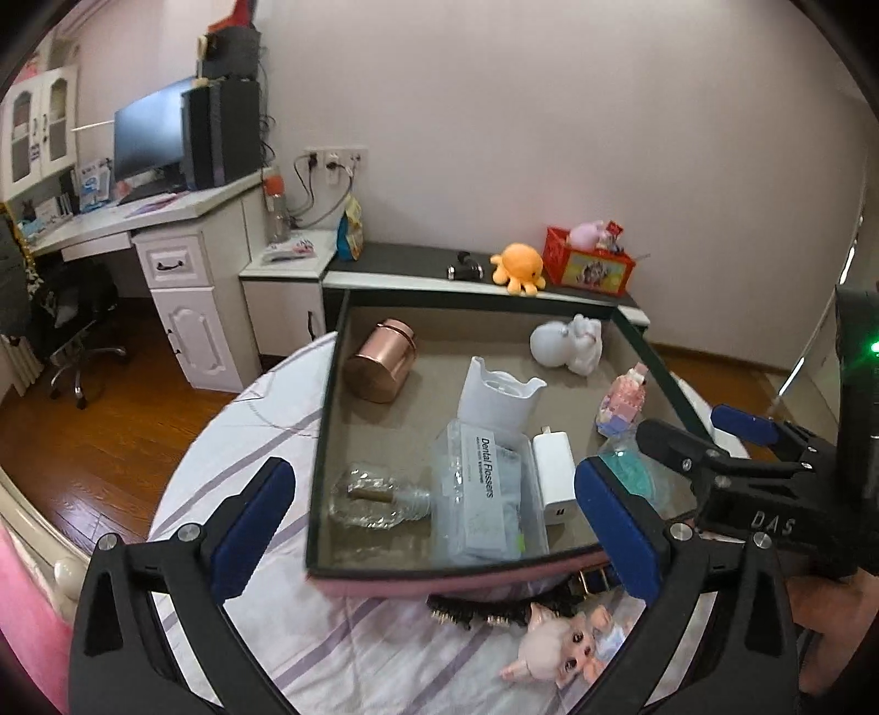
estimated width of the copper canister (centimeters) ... 4.2
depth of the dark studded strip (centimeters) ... 14.7
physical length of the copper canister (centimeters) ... 6.8
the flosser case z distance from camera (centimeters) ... 17.3
